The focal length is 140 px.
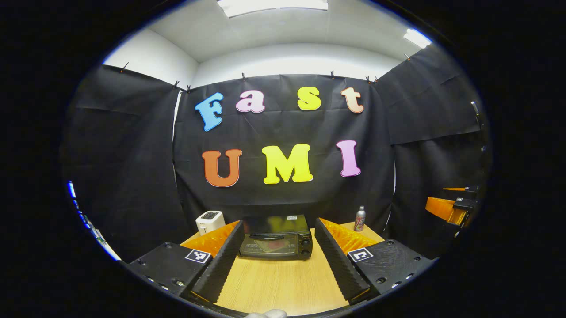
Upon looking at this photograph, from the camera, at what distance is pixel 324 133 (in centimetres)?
97.3

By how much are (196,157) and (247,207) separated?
0.57 meters

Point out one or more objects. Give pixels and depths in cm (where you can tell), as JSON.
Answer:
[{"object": "electric oven", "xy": [275, 241], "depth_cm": 48.4}, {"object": "toaster", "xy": [209, 221], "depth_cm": 63.4}, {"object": "desk", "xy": [283, 287]}]

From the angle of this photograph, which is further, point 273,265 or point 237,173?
point 237,173

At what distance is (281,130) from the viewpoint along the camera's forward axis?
978mm

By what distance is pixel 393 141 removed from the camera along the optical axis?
83.7 centimetres

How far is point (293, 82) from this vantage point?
0.99m

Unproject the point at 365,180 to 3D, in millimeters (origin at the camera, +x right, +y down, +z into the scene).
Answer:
(626, 158, 918)

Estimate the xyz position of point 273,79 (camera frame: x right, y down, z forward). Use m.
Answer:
(-0.072, -0.776, 0.984)

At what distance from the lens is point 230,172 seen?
3.109 feet

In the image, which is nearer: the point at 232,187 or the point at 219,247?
the point at 219,247

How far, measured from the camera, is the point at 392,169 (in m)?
0.87

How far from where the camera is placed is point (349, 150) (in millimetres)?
934

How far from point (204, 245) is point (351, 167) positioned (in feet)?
3.33

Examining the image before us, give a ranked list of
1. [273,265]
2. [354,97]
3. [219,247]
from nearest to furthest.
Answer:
[219,247] → [273,265] → [354,97]

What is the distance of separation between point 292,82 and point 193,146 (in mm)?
981

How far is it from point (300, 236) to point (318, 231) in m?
0.40

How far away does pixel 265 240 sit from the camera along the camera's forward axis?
1.526ft
